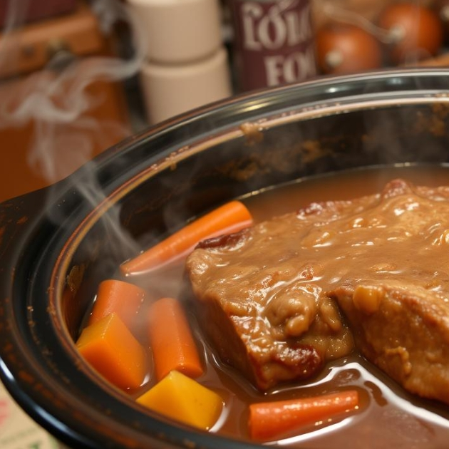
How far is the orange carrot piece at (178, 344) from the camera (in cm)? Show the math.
Opposite edges: (170, 297), (183, 373)
Actual size ~ 3.6 cm
Size in pixels = sqrt((183 - 170)**2 + (373 - 297)**2) = 77 px
Focal length ~ 1670 px
Distance = focal length * actual size / size in pixels = 1670 * 3.6 / 77 = 78.1 cm
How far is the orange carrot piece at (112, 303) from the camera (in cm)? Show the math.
Opposite edges: (104, 280), (90, 325)
Actual size ~ 2.2 cm
Size in pixels = sqrt((104 - 90)**2 + (325 - 280)**2) = 47 px
Distance = focal length * actual size / size in pixels = 1670 * 2.2 / 47 = 78.2 cm
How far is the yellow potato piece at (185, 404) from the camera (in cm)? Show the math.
Opposite edges: (154, 385), (219, 418)
Actual size ~ 3.2 cm
Size in pixels = sqrt((219 - 154)**2 + (418 - 385)**2) = 73 px
Distance = focal length * actual size / size in pixels = 1670 * 3.2 / 73 = 73.2 cm
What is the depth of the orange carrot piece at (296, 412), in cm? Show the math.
Opposite edges: (247, 422), (358, 407)
Actual size ~ 4.9 cm
Size in pixels = sqrt((358 - 247)**2 + (422 - 407)**2) = 112 px
Distance = focal length * actual size / size in pixels = 1670 * 4.9 / 112 = 73.1 cm
